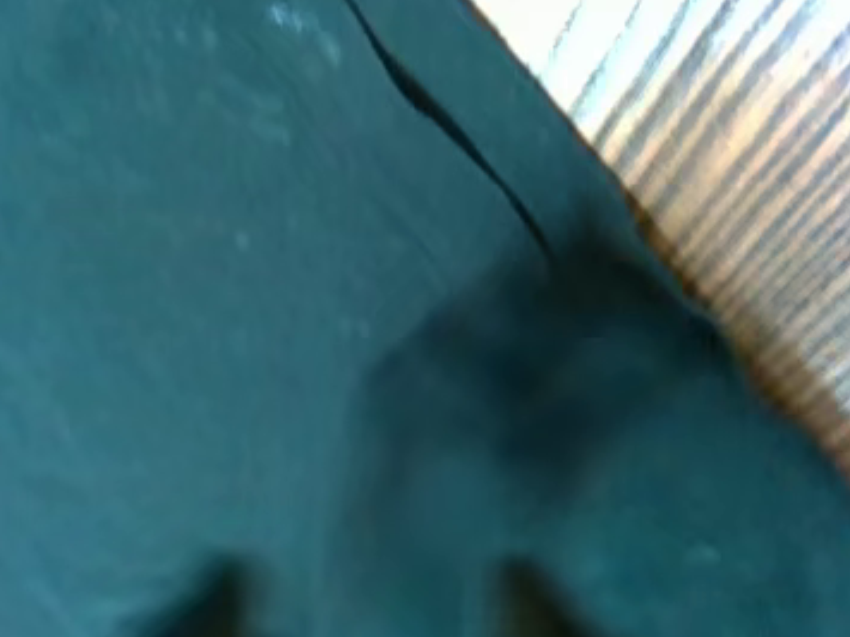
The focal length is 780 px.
In this wrist-cam shot, is the fabric at pixel (276, 324) on the left or the right side of the fingers?
Left
What advance is still needed to bring the fingertips level with the fabric at pixel (276, 324)? No need to be exact.
Approximately 82 mm
